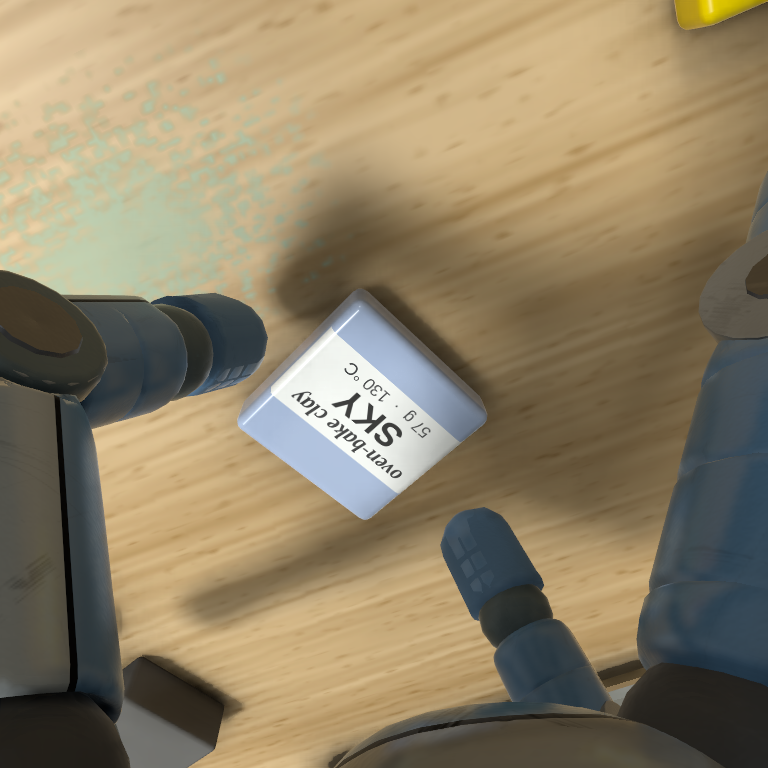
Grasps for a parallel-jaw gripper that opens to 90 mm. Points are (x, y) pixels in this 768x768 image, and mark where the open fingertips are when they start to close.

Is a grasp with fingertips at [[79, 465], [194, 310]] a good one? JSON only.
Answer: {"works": false, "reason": "misses"}

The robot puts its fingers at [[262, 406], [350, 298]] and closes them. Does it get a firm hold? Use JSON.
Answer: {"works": false, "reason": "too_narrow"}

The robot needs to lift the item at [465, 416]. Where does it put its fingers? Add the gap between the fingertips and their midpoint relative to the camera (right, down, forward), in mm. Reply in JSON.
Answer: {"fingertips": [[266, 321], [446, 473]], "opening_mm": 78, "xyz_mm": [-6, 6, 182]}

